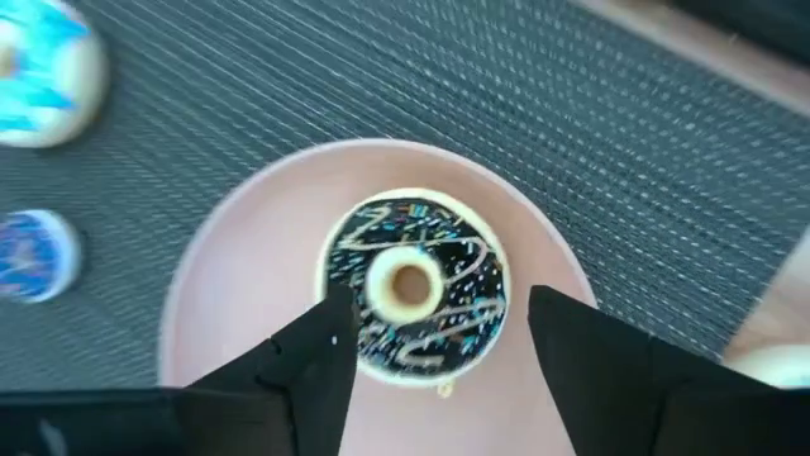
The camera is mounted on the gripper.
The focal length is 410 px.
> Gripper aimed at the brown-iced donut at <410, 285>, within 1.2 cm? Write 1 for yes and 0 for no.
0
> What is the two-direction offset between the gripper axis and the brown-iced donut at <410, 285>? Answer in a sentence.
To line the gripper up with the brown-iced donut at <410, 285> in its own frame, it should move 9 mm to the left and 22 mm down.
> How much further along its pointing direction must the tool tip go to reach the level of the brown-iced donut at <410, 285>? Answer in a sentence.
The gripper's remaining advance to be level with the brown-iced donut at <410, 285> is 50 mm.
